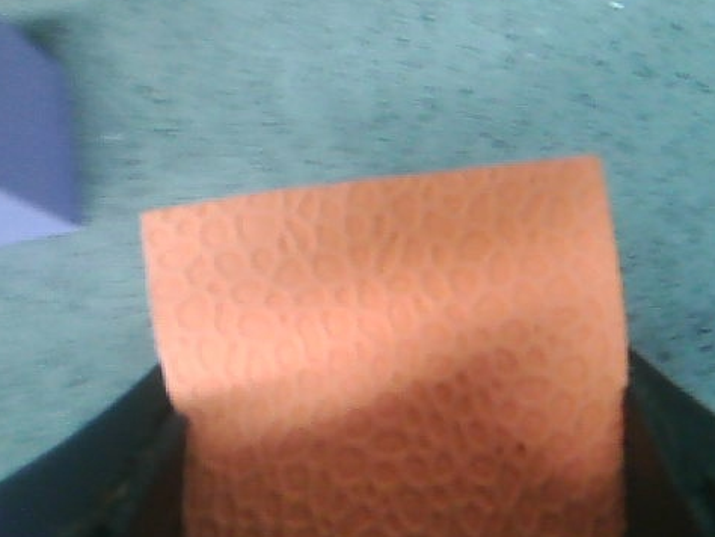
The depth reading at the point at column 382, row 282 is 3.8in.
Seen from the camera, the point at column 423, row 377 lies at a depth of 3.7in.
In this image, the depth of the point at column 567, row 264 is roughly 3.8in.
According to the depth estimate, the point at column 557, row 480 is 3.7in from the camera.
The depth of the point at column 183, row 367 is 3.8in.
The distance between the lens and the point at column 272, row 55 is 10.0in.
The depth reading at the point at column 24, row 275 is 9.9in.
